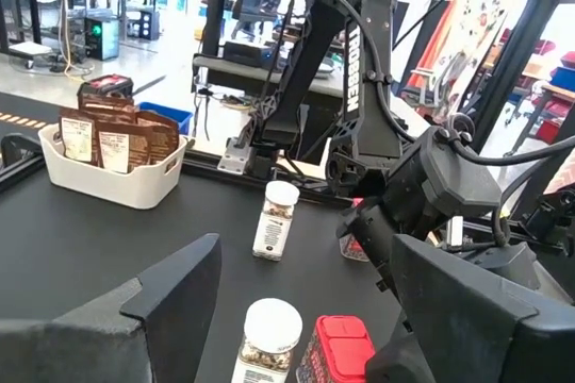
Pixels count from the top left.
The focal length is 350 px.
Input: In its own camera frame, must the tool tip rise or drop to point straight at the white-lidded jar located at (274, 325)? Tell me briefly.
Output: Needs to go down.
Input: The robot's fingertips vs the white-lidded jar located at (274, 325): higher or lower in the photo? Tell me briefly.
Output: The robot's fingertips are higher in the photo.
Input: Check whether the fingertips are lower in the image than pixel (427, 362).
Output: No.
